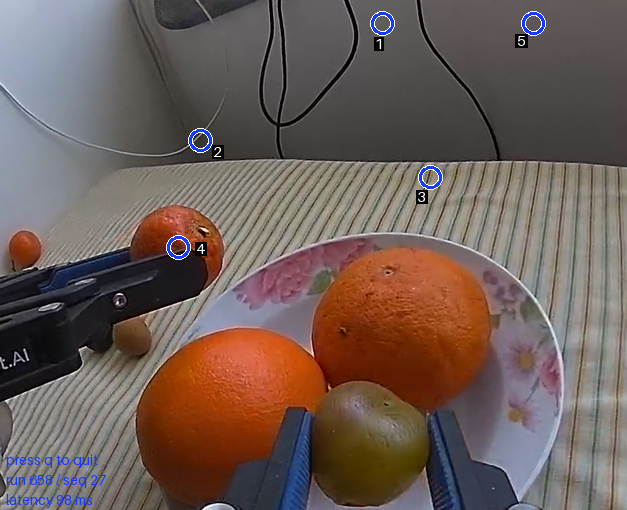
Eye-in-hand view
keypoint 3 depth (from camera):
0.338 m
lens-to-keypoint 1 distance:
0.426 m
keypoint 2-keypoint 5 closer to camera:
keypoint 5
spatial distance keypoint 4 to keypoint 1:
0.350 m
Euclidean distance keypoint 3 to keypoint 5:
0.192 m
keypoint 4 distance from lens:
0.179 m
